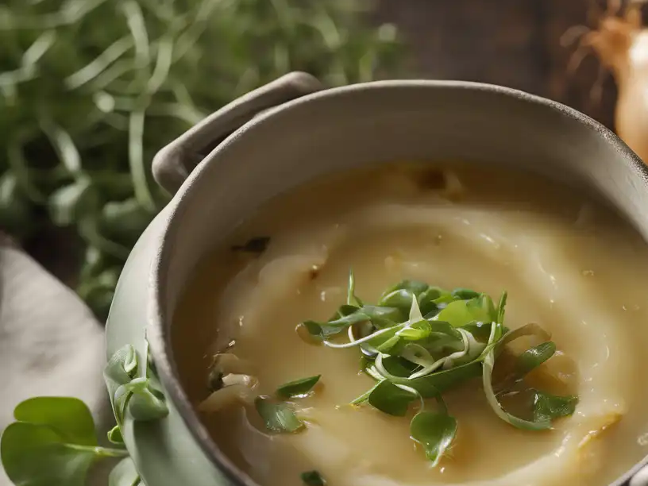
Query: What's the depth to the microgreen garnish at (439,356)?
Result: Roughly 21 in.
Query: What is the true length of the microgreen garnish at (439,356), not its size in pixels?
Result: 3 in or so.
